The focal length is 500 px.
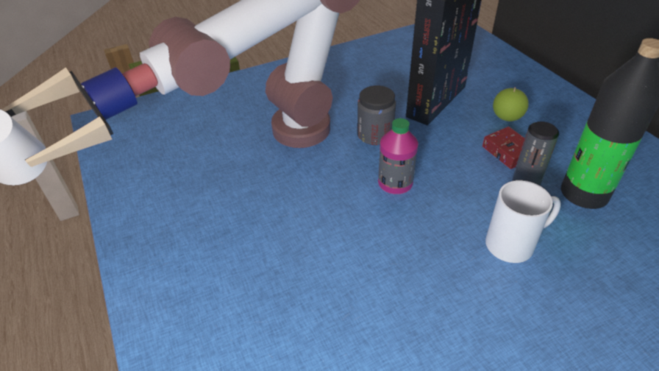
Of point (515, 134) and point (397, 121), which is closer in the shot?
point (397, 121)

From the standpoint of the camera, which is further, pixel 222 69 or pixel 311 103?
pixel 311 103

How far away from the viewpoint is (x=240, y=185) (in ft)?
3.27

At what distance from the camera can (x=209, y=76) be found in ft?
2.75

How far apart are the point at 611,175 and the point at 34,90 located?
3.146 feet

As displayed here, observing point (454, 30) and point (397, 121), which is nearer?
point (397, 121)

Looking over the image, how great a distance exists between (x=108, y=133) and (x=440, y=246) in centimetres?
58.0

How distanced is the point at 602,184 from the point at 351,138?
0.49m

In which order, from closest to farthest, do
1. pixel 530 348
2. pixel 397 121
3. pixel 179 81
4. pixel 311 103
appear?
pixel 530 348
pixel 179 81
pixel 397 121
pixel 311 103

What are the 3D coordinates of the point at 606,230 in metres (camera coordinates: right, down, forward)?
(0.493, 0.080, 0.885)

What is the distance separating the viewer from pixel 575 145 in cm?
105.7

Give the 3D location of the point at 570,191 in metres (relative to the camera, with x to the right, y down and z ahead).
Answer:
(0.450, 0.012, 0.929)

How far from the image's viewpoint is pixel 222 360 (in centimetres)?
72.7

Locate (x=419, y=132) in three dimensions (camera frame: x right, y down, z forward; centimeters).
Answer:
(19.9, -11.6, 110.2)

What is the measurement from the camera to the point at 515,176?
0.96 meters

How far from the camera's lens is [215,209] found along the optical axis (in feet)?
3.11

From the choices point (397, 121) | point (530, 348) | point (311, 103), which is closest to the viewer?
point (530, 348)

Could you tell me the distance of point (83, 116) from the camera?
118.1cm

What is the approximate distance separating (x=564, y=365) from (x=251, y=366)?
1.465 ft

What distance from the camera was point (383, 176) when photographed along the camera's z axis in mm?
951

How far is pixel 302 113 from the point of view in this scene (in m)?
1.01

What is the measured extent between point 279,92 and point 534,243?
0.56m

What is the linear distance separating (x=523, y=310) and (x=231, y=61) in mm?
1562
